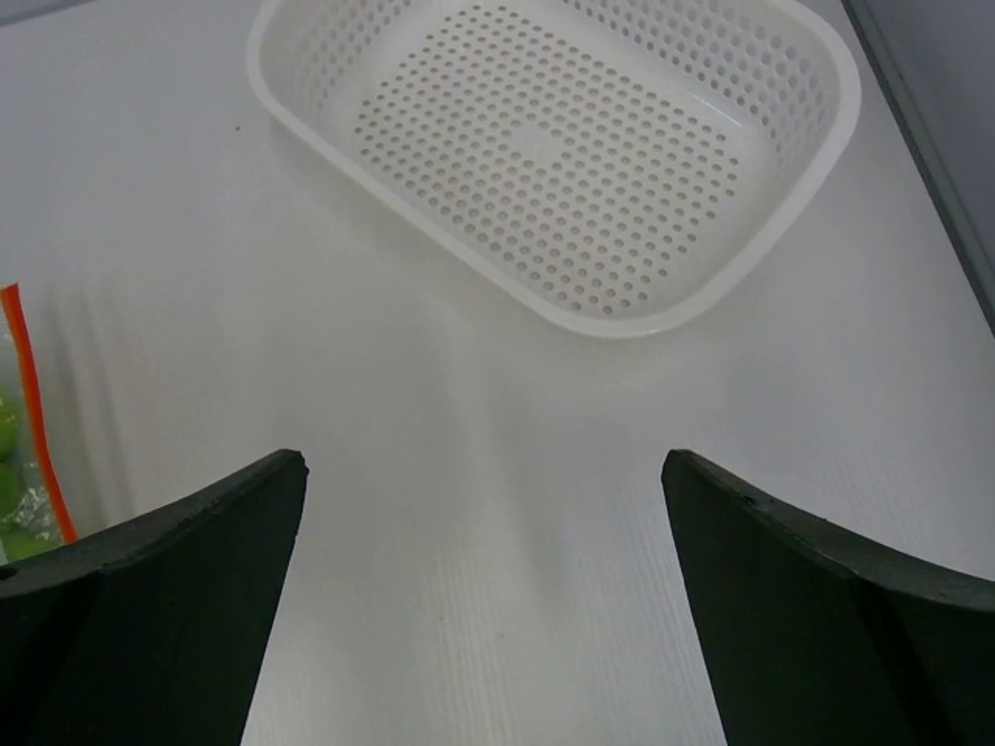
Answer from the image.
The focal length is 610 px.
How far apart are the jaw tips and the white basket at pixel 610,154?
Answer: 34.2 centimetres from the fingertips.
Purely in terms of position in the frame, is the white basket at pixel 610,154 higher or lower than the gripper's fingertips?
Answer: The white basket at pixel 610,154 is higher in the frame.
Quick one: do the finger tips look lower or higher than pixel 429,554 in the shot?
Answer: The finger tips are higher in the shot.
